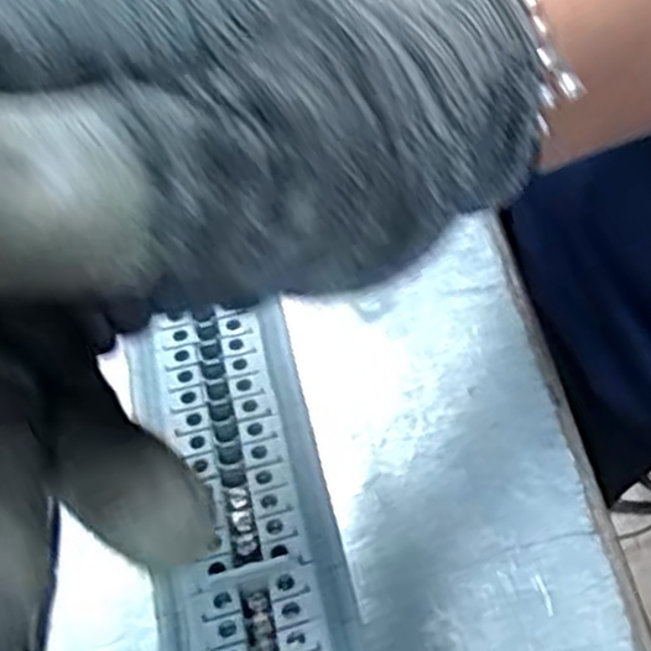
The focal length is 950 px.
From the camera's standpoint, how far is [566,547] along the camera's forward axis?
10.62 inches

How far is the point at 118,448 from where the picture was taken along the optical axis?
0.147 m

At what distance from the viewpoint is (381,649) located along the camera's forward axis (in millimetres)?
257

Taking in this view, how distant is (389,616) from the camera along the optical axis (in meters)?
0.262

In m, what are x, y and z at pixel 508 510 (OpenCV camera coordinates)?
(0.053, 0.053, 0.278)

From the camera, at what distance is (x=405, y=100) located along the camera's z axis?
140mm

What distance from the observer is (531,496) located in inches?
11.01

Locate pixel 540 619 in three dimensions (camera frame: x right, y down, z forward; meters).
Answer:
(0.058, 0.078, 0.260)

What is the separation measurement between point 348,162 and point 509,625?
0.171m

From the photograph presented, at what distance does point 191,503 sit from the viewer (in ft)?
0.478

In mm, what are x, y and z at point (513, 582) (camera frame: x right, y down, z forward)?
(52, 70, 266)

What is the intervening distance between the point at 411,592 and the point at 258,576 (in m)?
0.063

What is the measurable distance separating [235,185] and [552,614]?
0.596ft

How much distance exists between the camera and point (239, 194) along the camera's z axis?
0.125 metres

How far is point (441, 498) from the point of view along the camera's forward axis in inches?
11.08
